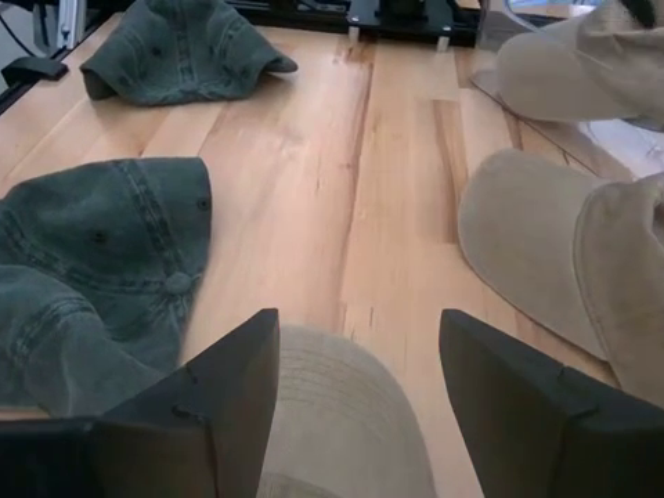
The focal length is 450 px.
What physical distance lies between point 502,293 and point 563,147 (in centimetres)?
19.2

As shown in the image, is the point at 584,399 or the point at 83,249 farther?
the point at 83,249

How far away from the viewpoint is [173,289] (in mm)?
278

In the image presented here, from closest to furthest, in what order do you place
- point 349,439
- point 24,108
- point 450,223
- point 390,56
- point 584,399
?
point 584,399 → point 349,439 → point 450,223 → point 24,108 → point 390,56

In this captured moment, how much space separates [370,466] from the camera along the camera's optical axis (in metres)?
0.190

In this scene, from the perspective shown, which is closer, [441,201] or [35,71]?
[441,201]

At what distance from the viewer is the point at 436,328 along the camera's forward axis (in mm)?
282

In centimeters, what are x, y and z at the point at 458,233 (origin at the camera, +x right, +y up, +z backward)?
(9.1, 1.1, -32.6)

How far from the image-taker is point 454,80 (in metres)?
0.491

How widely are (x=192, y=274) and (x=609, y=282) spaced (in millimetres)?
250

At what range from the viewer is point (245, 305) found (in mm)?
285

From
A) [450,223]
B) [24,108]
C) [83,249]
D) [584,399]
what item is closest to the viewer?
[584,399]

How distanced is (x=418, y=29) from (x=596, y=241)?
366mm

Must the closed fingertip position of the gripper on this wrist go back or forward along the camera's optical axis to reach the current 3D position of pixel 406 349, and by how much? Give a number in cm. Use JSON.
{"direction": "forward", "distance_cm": 16.2}

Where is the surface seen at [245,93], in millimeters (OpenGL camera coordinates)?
(-86, 154, -445)

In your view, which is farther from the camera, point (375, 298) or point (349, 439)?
point (375, 298)

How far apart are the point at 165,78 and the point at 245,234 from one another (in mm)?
225

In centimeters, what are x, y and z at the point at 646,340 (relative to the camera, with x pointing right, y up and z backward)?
(17.1, -5.0, -24.5)

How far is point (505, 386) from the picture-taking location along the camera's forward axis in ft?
0.251

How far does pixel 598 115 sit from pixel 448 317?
14.21 inches

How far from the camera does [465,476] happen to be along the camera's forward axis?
225 millimetres

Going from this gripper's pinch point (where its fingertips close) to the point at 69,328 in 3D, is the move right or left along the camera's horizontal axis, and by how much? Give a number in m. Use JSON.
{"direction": "left", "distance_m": 0.132}

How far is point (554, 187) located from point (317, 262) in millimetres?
169

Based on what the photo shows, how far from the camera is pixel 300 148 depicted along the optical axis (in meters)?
0.396

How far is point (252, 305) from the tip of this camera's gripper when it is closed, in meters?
0.186

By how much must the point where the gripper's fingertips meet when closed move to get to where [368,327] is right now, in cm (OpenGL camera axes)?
(1.4, -2.9, -17.1)

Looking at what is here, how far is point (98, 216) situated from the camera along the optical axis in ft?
0.887
